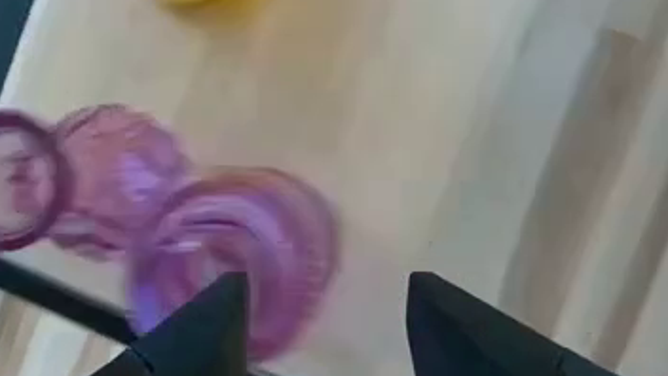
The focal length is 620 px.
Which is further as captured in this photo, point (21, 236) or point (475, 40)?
point (475, 40)

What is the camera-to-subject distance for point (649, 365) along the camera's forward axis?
1.318 ft

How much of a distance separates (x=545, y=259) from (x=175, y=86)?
263 mm

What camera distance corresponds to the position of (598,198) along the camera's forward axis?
1.329 ft

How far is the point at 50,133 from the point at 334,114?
0.434 feet

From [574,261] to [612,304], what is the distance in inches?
1.41

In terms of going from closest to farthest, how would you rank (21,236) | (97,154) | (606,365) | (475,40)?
(21,236), (97,154), (475,40), (606,365)

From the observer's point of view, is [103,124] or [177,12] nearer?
[103,124]

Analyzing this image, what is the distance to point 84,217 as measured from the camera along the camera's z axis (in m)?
0.191

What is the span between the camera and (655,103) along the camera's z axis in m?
0.406

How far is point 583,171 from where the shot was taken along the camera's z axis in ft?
1.331

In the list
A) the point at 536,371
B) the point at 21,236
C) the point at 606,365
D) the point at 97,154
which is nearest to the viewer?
the point at 536,371

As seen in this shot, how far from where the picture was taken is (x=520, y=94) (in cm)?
40.8

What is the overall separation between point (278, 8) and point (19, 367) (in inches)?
12.42

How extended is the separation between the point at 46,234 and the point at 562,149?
0.337m

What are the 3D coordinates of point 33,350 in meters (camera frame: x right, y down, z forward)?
(-0.209, 0.113, 0.409)

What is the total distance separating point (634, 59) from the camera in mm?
407

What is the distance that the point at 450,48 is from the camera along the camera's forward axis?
263mm

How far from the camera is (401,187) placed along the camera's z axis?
26.2 cm

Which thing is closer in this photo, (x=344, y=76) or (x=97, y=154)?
(x=97, y=154)

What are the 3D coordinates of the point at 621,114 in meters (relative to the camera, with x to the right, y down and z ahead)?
(0.181, -0.046, 0.406)

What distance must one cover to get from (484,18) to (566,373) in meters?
0.216

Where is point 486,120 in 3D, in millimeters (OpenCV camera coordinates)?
(98, -44, 408)
